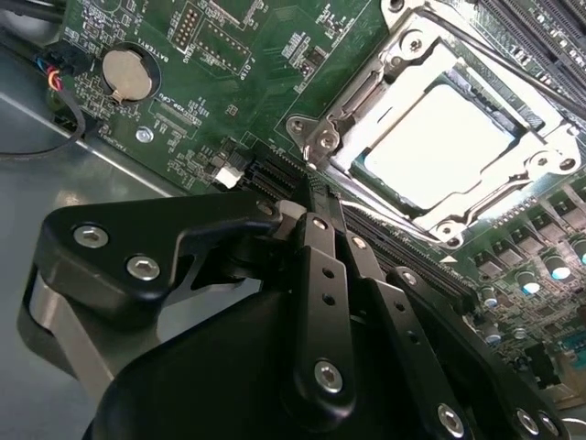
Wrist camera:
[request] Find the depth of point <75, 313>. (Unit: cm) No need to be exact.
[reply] 7
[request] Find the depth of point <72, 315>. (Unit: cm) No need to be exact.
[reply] 7
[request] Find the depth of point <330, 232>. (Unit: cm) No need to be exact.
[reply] 12
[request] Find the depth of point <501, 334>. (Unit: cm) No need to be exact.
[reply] 21
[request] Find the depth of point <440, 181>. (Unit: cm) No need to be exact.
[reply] 15
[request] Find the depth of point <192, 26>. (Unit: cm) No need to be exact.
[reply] 13
